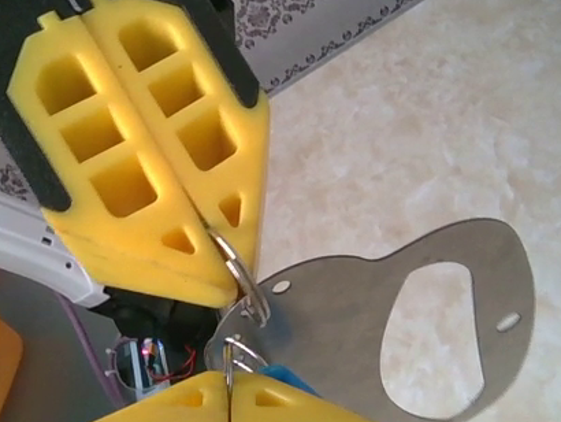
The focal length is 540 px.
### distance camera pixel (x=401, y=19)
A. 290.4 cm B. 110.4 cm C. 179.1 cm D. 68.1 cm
D

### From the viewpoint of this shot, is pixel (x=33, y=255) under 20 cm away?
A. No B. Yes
A

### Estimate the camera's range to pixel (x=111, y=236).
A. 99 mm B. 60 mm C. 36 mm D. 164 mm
A

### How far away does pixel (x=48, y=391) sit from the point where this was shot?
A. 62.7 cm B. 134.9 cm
A

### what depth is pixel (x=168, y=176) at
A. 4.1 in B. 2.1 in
A

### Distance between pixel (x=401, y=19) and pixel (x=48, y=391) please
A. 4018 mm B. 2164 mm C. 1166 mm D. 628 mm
D

